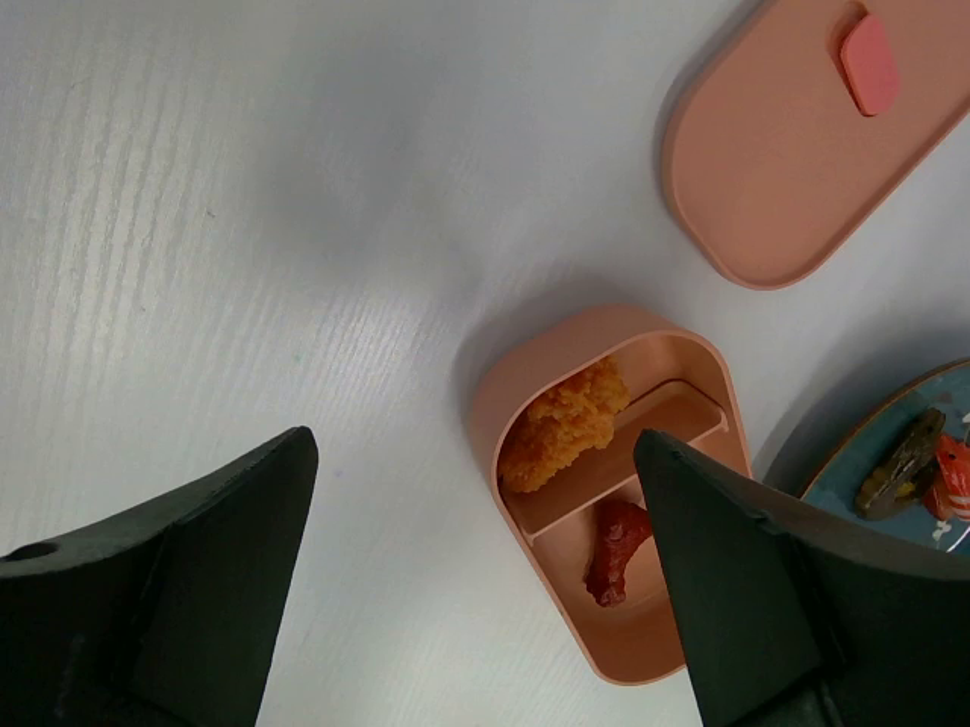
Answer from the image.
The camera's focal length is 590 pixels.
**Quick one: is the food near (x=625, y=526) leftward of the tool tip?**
no

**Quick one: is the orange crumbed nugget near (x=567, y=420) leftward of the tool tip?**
no

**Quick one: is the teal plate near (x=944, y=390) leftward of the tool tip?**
no

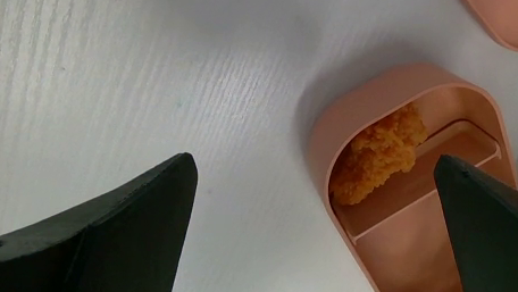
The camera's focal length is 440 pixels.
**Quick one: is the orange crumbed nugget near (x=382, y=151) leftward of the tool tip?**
no

